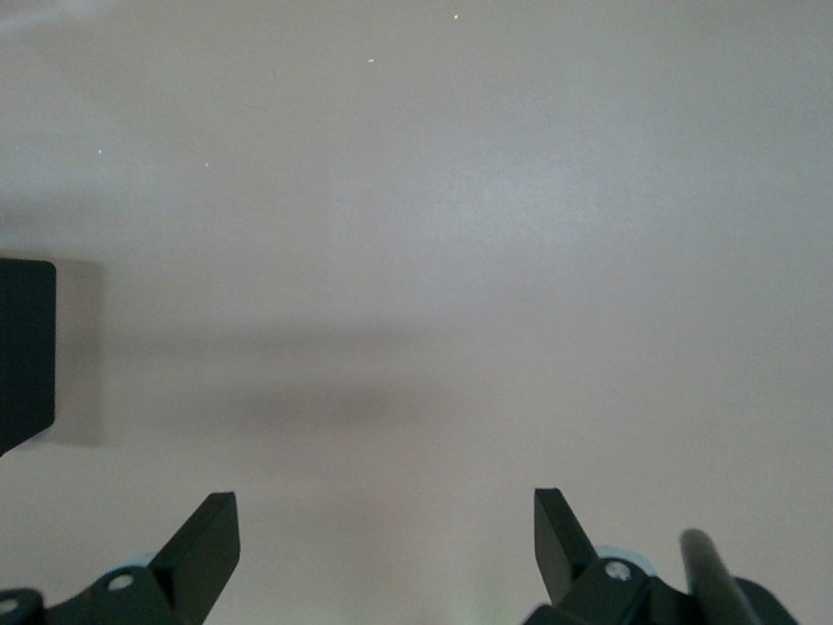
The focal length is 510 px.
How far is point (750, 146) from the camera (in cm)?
60.2
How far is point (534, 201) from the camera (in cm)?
62.0
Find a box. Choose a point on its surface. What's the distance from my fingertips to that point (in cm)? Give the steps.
Where the fingertips would meet: pixel (386, 498), depth: about 16.4 cm
Box: pixel (24, 347), depth: about 59.1 cm
Ahead = object depth - fingertip depth = 59.1 - 16.4 = 42.7 cm
Right of the fingertips: about -45.8 cm
Down from the fingertips: about -2.1 cm
Straight-line distance = sqrt(ahead^2 + right^2 + down^2) = sqrt(42.7^2 + (-45.8)^2 + (-2.1)^2) = 62.7 cm
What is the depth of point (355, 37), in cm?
60.5
